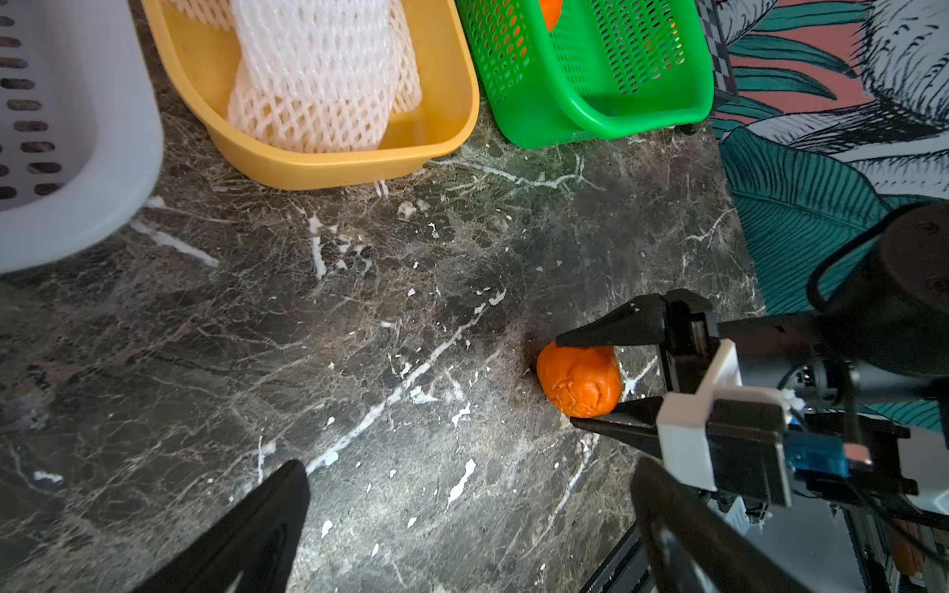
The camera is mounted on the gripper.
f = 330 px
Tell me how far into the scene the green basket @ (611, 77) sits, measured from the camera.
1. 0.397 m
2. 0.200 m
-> 1
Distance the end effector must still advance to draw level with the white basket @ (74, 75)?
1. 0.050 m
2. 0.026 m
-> 1
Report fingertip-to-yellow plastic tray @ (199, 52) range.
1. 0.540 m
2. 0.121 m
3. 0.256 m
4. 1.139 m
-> 3
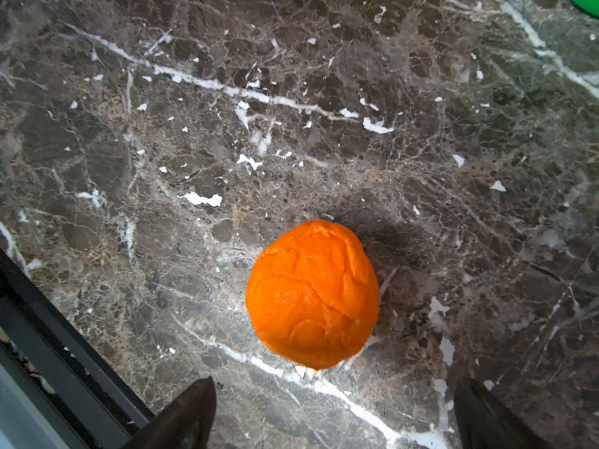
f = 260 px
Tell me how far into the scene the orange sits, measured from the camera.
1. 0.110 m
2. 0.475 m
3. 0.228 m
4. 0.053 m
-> 1
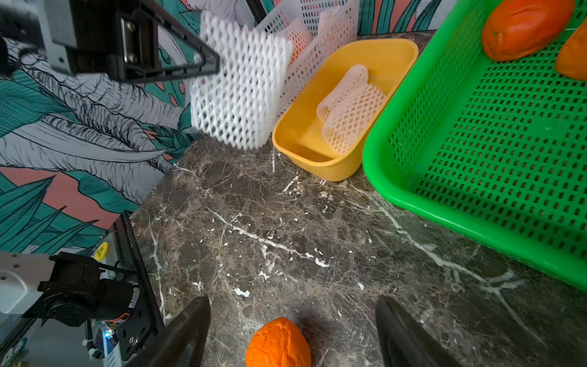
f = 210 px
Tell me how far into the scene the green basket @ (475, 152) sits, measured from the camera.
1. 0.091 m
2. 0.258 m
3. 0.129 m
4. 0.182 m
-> 2
